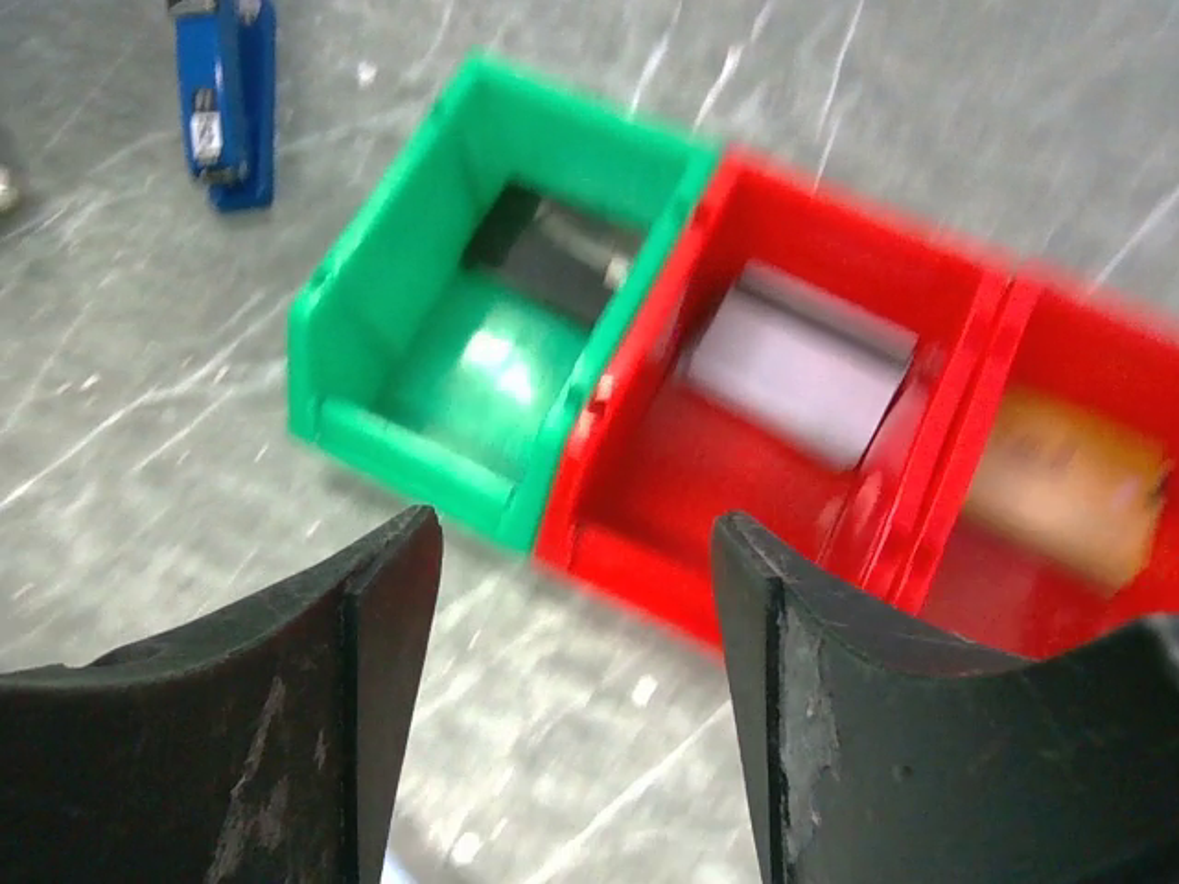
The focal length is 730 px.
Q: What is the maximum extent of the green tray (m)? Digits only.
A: 0.181
